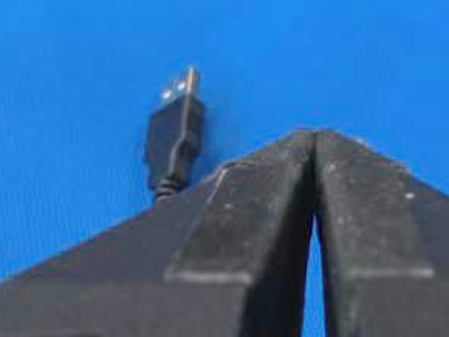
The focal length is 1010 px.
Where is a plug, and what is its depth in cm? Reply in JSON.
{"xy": [175, 139], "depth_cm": 27.3}
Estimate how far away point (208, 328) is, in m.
0.073
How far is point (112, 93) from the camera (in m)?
0.295
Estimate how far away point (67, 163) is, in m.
0.276
